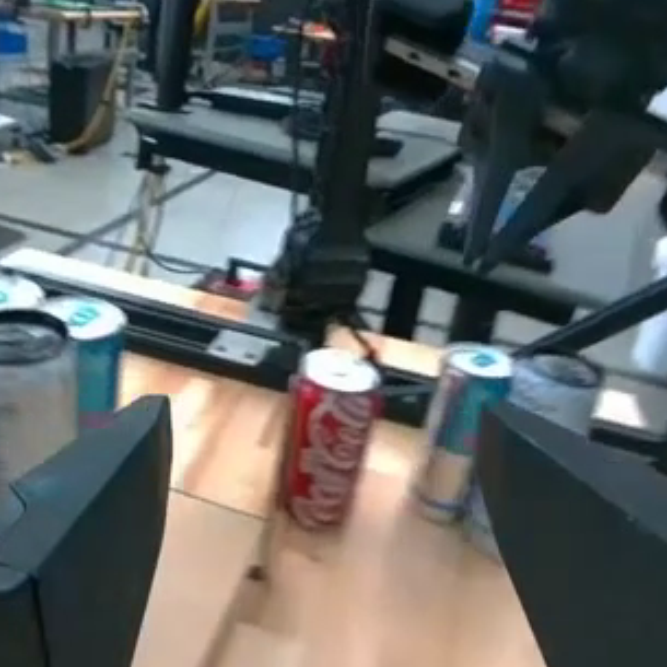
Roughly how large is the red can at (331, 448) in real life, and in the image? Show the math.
Physical span ≈ 13.1 cm
Edge pixels: (324, 527), (340, 351)
Span in pixels = √((340 - 324)² + (527 - 351)²) = 177 px
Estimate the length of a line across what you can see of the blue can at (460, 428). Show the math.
Physical span ≈ 14.1 cm
Edge pixels: (434, 518), (484, 346)
Span in pixels = √((484 - 434)² + (518 - 346)²) = 179 px
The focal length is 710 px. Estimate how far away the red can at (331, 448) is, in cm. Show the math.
Depth = focal length · physical span / span in pixels = 710 · 13.1 / 177 = 52.5 cm
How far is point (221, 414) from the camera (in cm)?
65.2
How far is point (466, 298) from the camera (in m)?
0.948
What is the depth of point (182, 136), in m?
1.103
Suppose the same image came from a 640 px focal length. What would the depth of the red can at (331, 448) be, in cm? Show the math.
Depth = focal length · physical span / span in pixels = 640 · 13.1 / 177 = 47.4 cm
